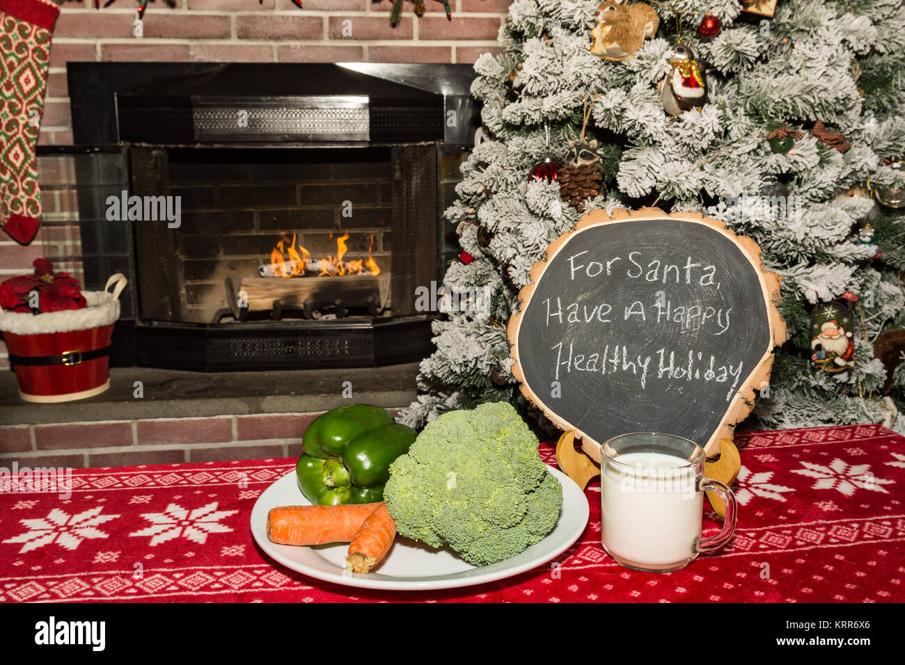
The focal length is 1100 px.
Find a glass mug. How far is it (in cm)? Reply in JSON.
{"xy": [658, 501], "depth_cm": 84.9}
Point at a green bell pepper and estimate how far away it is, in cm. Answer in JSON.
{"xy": [350, 454], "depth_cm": 91.2}
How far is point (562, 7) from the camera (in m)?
1.31
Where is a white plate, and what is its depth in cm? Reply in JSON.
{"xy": [412, 554], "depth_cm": 86.8}
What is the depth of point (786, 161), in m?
1.27
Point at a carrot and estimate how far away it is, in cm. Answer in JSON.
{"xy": [317, 523], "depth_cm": 86.5}
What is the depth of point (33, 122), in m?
1.75
